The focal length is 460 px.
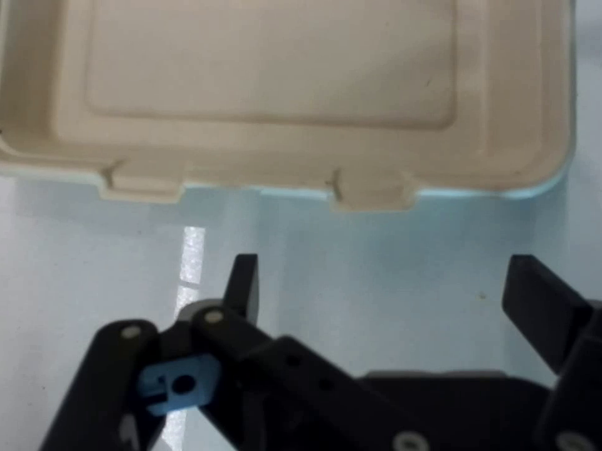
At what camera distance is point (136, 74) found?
20.3 cm

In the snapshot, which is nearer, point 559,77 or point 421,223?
point 559,77

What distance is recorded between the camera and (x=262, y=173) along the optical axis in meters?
0.17

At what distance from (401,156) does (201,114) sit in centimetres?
8.8

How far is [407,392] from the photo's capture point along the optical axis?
0.303ft

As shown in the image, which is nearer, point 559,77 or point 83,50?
point 559,77

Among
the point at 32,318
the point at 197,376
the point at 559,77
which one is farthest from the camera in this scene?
the point at 32,318

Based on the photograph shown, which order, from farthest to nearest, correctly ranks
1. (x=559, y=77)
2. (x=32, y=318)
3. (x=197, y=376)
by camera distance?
(x=32, y=318) → (x=559, y=77) → (x=197, y=376)

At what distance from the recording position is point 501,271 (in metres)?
0.20

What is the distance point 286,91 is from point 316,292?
0.291 feet

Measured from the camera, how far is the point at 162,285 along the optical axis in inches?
7.81

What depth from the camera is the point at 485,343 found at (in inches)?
7.73

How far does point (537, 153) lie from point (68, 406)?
6.73 inches

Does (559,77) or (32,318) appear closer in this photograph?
(559,77)

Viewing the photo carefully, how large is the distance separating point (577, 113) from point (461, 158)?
64 millimetres

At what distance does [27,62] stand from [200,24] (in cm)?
7.4

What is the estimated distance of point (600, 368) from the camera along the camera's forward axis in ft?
0.30

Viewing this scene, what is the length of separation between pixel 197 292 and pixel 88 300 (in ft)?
0.16

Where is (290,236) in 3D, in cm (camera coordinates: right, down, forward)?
(-0.5, 0.5, 20.2)

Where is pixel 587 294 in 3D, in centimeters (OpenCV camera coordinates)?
(12.2, 2.9, 20.0)

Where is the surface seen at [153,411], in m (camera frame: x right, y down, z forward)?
(-0.036, 0.045, 0.110)

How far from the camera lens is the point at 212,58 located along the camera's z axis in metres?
0.20

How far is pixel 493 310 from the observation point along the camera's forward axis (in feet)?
0.65
